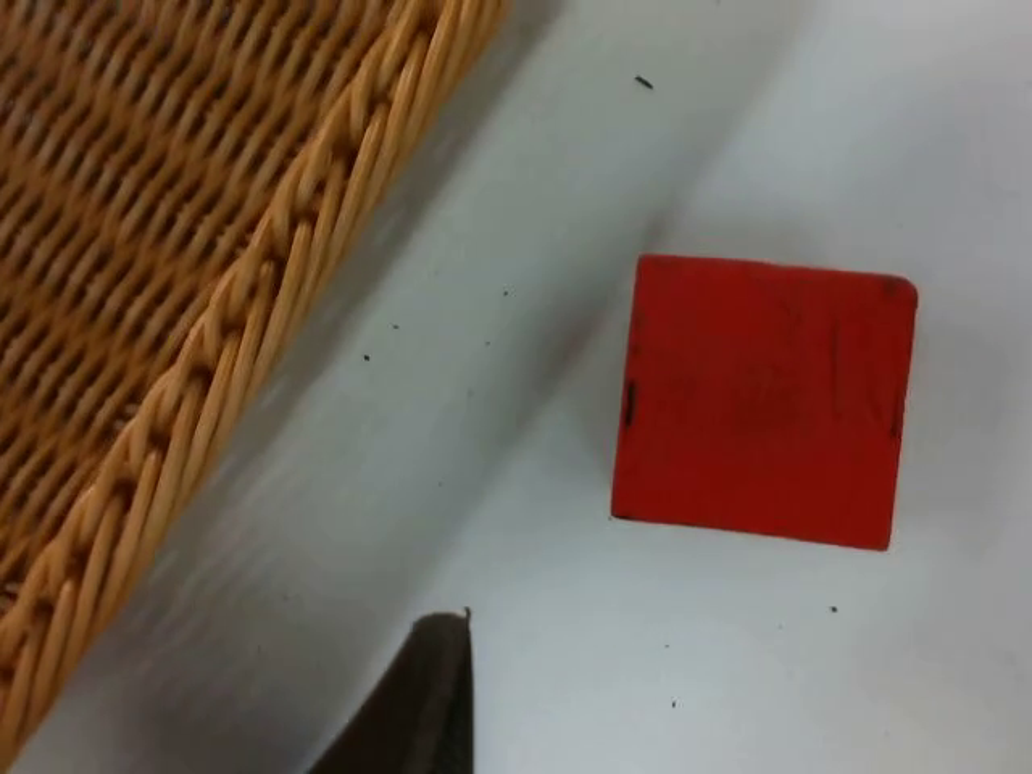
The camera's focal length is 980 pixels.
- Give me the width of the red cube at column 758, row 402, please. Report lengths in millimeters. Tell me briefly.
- Somewhere near 48 mm.
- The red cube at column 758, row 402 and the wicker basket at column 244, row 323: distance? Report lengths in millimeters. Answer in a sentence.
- It comes to 91 mm.
